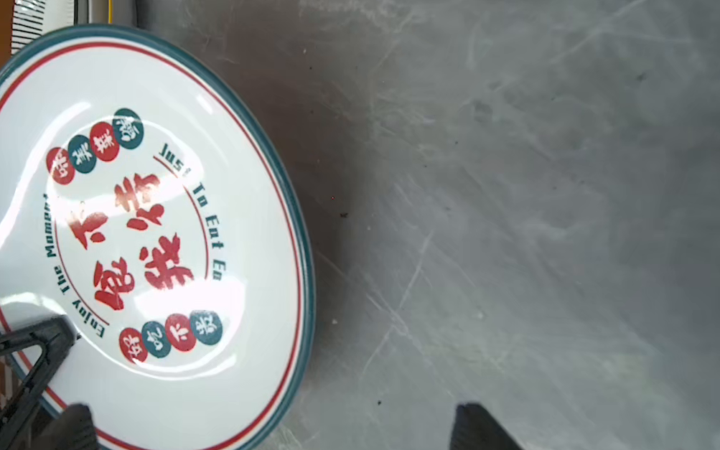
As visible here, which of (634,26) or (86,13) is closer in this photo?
(634,26)

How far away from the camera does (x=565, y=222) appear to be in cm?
16.6

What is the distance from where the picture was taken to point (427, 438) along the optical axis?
0.678 feet

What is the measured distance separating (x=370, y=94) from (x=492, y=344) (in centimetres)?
10.3

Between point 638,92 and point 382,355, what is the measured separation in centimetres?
13.1

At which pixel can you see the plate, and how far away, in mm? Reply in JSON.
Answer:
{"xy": [144, 242], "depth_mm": 222}

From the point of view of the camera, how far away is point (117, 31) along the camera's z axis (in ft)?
0.582

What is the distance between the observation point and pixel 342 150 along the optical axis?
0.223 metres

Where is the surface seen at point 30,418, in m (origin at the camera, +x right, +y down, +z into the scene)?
(-0.177, 0.096, 0.248)

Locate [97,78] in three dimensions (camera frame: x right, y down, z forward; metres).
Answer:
(-0.115, -0.060, 0.191)

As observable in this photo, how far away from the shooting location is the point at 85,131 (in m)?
0.206

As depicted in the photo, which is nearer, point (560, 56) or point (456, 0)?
point (560, 56)

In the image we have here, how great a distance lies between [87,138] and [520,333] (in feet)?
0.640

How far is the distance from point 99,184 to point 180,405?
10.8cm

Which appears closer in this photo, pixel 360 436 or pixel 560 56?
pixel 560 56

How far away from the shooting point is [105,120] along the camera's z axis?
0.201m

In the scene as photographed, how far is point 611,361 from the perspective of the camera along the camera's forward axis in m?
0.162

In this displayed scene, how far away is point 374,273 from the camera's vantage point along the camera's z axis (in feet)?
0.711
